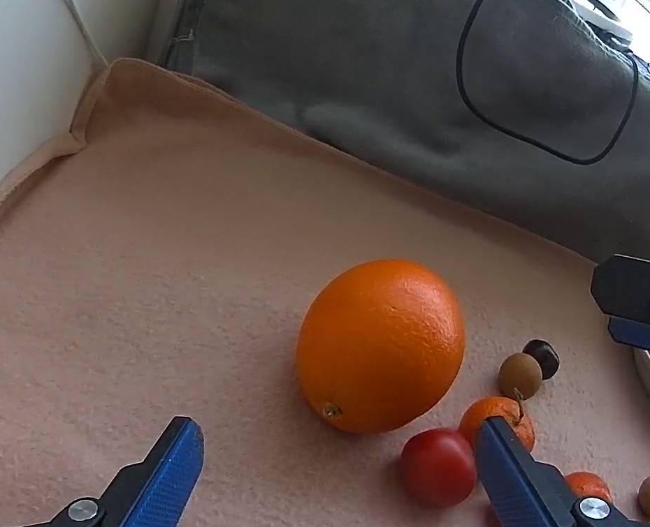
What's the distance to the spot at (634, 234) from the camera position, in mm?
About 330 mm

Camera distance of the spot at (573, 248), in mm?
About 354 mm

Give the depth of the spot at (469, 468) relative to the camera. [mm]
About 145 mm

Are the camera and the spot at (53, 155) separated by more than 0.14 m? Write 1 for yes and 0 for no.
1

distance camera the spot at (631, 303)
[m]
About 0.103 m

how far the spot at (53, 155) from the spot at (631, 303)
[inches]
About 11.0 in

